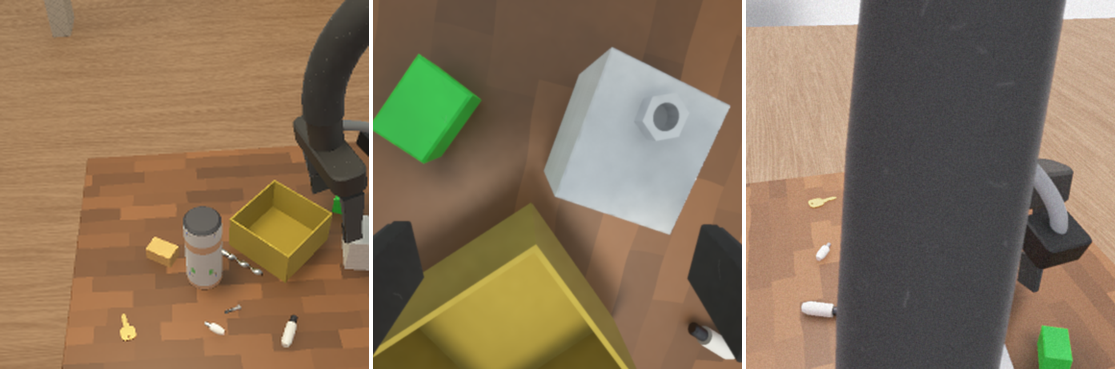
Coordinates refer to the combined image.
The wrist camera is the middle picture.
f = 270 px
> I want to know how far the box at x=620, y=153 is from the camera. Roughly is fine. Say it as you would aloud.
Eleven centimetres
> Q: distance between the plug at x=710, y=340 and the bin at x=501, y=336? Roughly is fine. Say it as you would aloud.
Sixteen centimetres
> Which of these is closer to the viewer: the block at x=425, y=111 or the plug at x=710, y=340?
The block
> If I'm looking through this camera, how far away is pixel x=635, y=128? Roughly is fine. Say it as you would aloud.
Eleven centimetres
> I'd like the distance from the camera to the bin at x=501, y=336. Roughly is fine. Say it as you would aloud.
Nineteen centimetres
